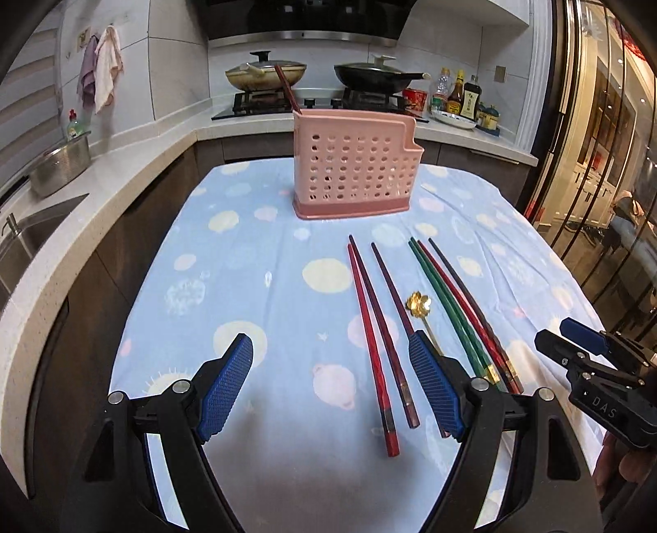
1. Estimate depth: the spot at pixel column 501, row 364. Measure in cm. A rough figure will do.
19 cm
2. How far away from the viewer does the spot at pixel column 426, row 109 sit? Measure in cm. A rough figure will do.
105 cm
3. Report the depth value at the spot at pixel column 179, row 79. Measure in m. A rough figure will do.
0.62 m
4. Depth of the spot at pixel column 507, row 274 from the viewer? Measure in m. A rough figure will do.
0.29 m
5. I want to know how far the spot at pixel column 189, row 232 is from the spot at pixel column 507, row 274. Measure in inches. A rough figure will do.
18 in
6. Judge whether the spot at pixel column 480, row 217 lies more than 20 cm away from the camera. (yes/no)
yes
